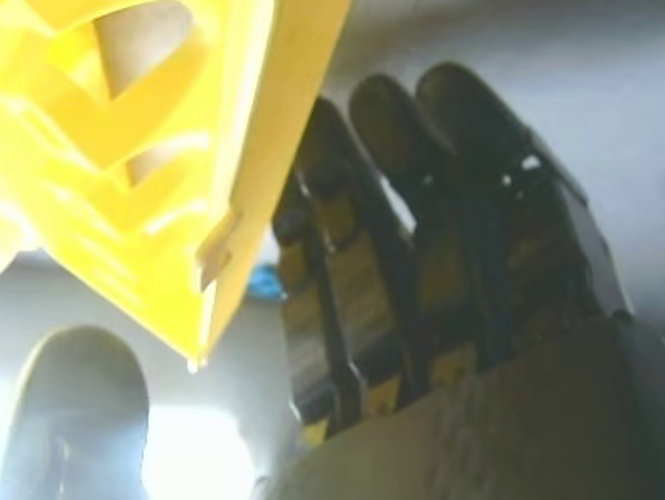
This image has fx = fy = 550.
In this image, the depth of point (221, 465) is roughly 415mm.
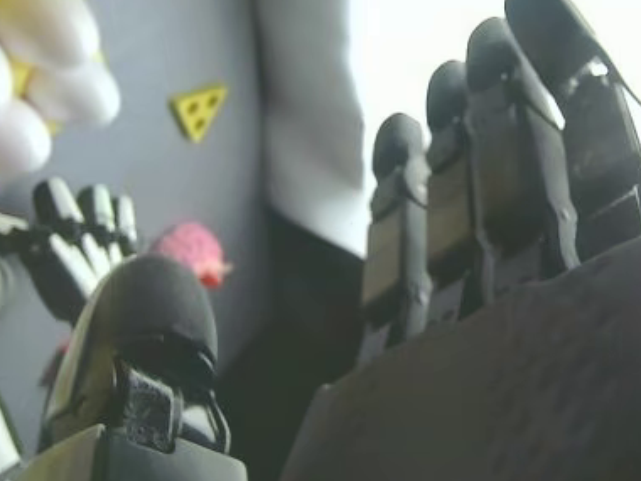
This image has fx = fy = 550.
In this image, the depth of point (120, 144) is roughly 440mm.
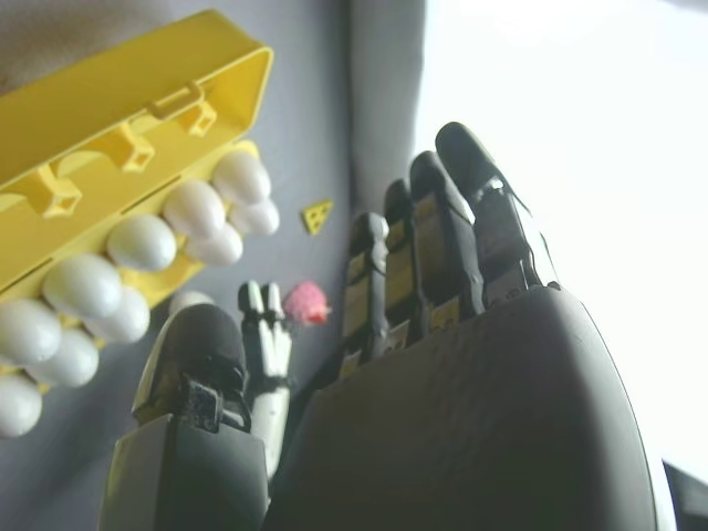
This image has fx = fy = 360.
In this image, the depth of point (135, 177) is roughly 242mm.
